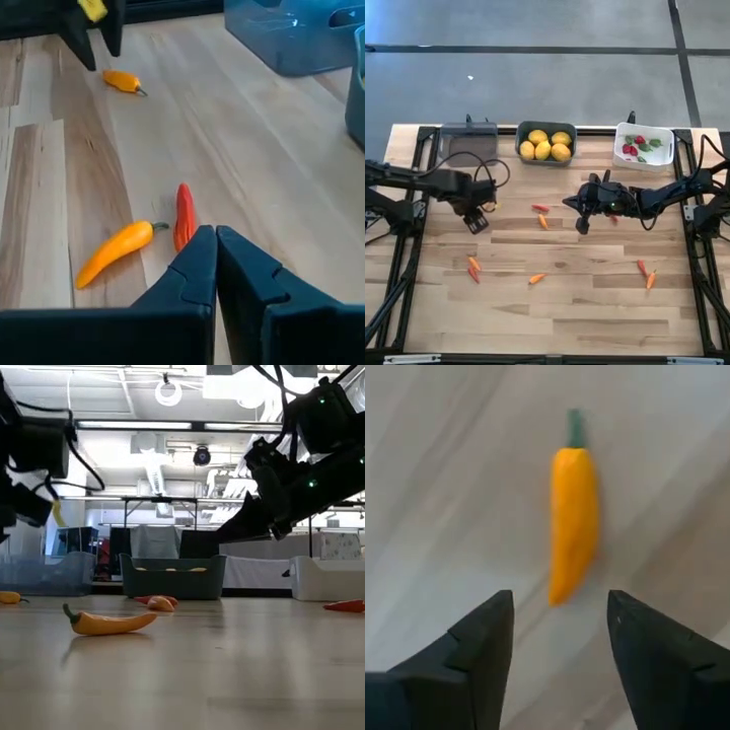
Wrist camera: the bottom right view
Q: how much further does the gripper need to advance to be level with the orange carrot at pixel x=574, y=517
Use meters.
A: About 0.009 meters.
